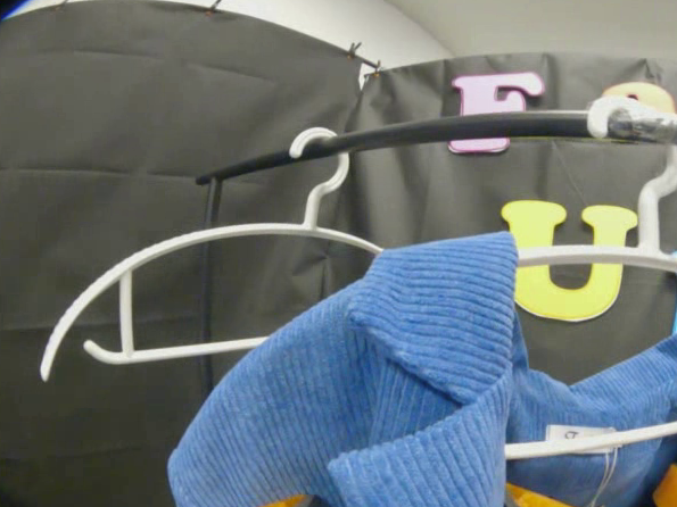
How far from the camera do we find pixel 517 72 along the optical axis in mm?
1001

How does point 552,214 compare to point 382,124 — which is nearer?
point 552,214

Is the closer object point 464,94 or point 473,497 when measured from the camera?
point 473,497

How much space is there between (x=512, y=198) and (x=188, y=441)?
3.260ft

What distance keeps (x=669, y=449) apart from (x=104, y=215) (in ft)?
3.674

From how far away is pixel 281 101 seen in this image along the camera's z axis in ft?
3.884

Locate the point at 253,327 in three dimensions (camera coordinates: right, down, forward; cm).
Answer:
(-25.2, 23.5, 101.2)

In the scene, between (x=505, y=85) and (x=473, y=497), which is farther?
(x=505, y=85)

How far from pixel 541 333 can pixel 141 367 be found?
3.368ft

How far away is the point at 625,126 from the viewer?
14.4 centimetres

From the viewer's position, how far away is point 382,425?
0.117m

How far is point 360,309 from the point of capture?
0.388 feet

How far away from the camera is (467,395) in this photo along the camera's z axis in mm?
101

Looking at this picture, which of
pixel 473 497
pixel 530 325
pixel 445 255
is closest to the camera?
pixel 473 497

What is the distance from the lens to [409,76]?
1261 millimetres

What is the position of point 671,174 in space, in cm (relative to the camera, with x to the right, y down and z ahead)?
(17.8, -6.2, 13.4)

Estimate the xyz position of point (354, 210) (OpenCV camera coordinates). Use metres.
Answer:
(0.049, -0.161, 1.197)

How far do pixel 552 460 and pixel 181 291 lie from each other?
0.939 meters

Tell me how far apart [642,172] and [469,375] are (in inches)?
40.00

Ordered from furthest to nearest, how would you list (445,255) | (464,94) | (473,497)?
(464,94)
(445,255)
(473,497)

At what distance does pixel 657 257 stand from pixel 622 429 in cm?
12.0

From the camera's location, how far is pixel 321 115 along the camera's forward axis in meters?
1.267

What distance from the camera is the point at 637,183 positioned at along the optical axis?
0.707 m
